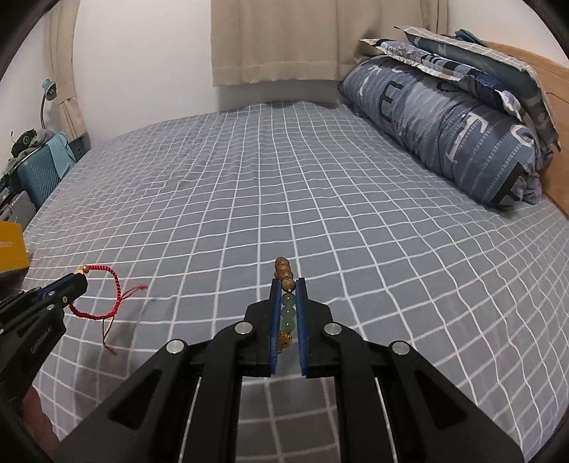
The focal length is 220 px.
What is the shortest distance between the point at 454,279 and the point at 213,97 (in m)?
1.089

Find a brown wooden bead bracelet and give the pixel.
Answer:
(286,309)

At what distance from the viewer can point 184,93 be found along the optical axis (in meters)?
0.789

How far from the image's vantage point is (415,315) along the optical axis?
20.0 centimetres

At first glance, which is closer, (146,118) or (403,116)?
(403,116)

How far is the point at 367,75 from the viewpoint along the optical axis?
66.3 centimetres

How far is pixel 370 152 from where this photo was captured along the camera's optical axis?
0.592 m

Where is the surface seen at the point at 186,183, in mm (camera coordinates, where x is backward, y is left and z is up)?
(-474, 248, 118)

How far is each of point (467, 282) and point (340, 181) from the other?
32.1 cm

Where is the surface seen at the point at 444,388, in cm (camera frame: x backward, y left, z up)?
(-4.0, -4.5, -4.6)

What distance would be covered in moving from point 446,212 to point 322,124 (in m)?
0.567

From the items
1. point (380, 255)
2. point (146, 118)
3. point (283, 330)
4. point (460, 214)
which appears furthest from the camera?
point (146, 118)

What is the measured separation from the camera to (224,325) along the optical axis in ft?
0.667

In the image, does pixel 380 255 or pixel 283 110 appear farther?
pixel 283 110

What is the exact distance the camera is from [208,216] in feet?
1.190

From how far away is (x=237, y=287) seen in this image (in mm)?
244

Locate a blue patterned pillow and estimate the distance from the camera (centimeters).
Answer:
(443, 125), 39.5 centimeters

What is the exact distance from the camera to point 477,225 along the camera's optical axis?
0.301 meters

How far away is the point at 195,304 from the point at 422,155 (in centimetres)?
64.9
